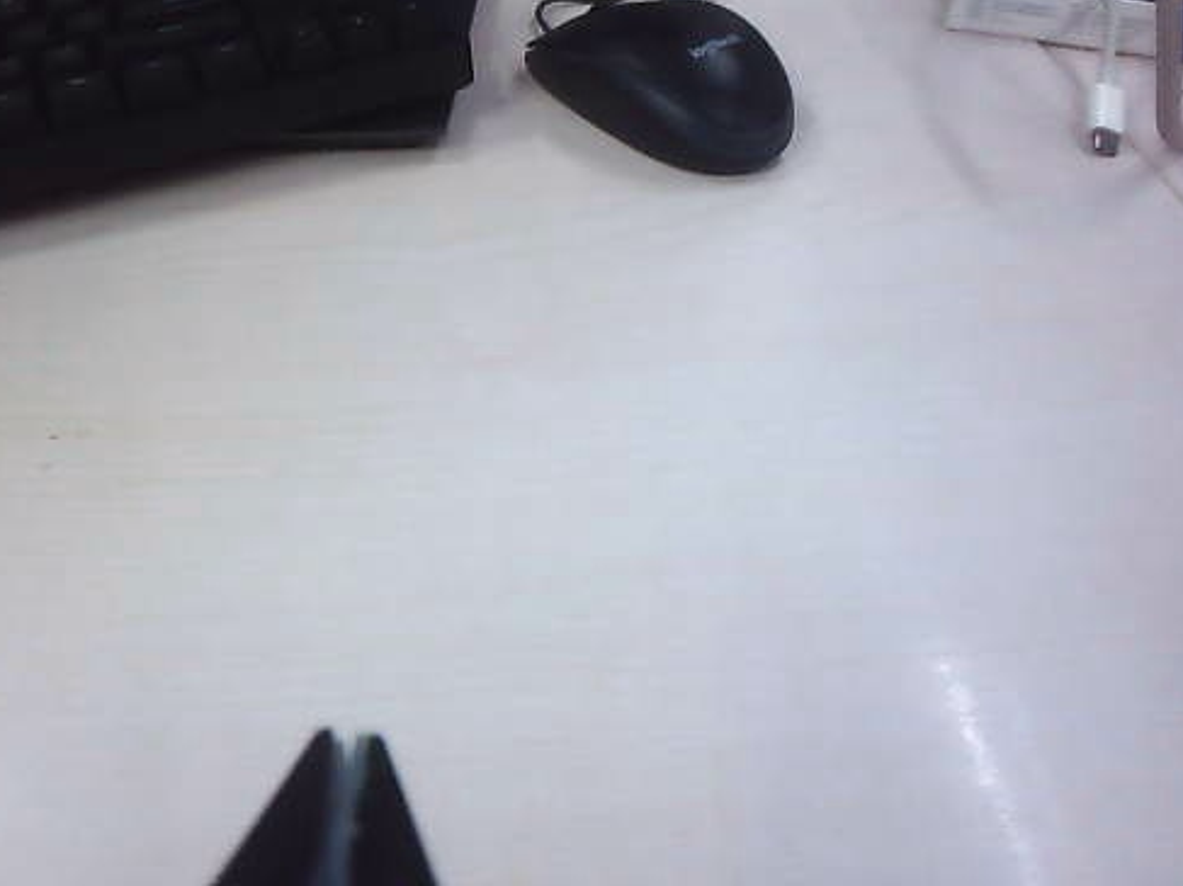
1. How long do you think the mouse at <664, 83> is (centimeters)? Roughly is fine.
9cm
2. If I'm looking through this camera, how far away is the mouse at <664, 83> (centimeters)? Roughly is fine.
36cm
